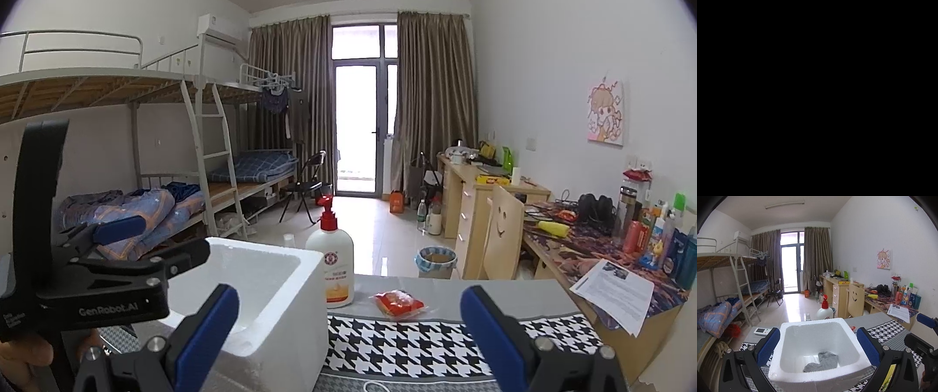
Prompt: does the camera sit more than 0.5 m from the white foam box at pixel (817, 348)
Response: no

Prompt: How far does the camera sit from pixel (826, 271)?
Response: ~3.2 m

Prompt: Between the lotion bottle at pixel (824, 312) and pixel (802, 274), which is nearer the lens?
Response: the lotion bottle at pixel (824, 312)

